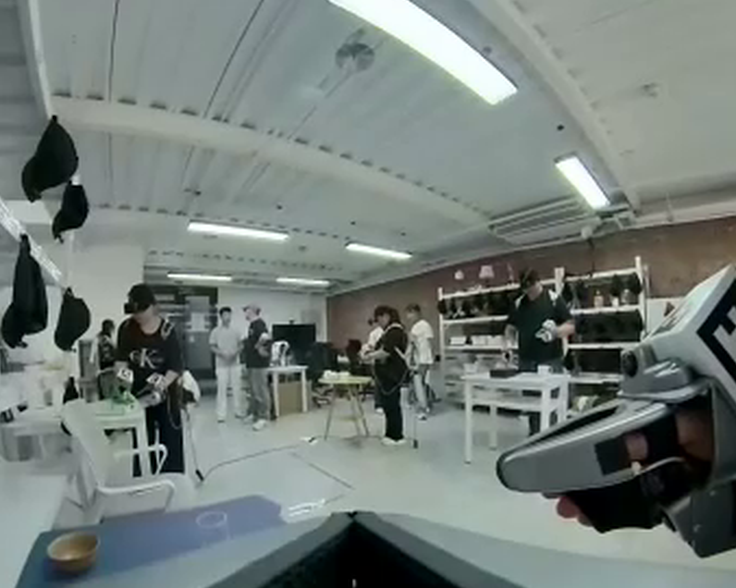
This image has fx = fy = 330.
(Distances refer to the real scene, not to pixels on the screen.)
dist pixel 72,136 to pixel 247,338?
2.98 m.

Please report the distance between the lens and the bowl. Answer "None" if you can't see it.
0.41 m.

